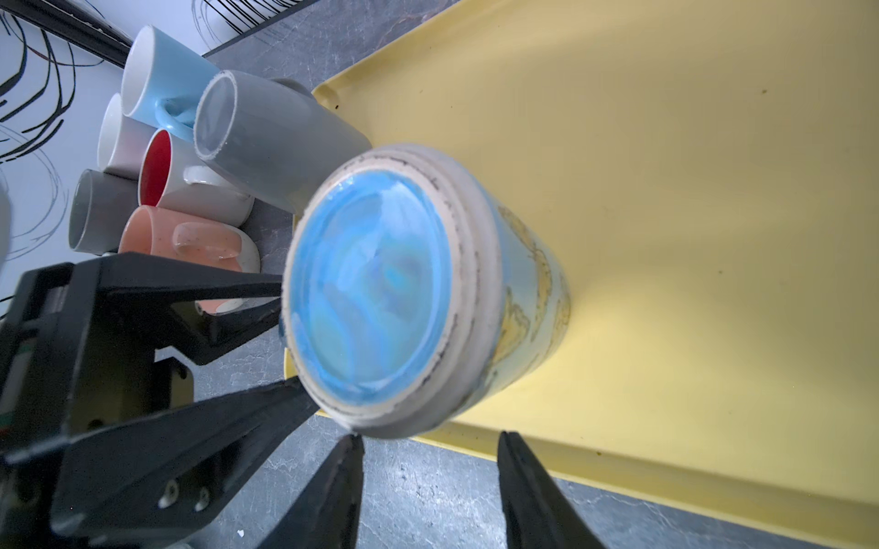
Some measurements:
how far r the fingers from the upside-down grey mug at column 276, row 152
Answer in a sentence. From the end effector fingertips to the upside-down grey mug at column 276, row 152 it is 182 mm.
